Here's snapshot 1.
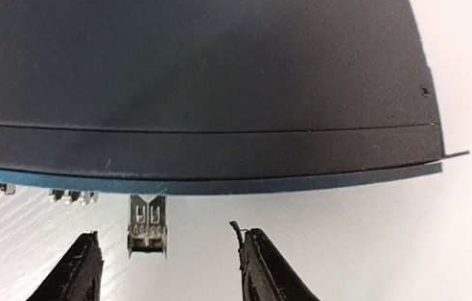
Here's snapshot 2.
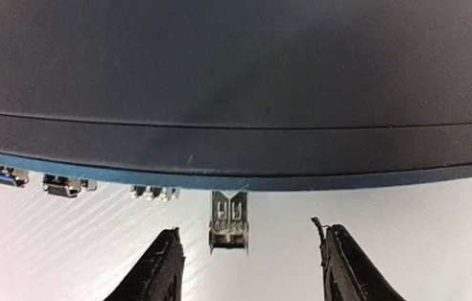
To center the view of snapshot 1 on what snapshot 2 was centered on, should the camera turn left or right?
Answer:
left
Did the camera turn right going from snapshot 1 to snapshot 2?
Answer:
no
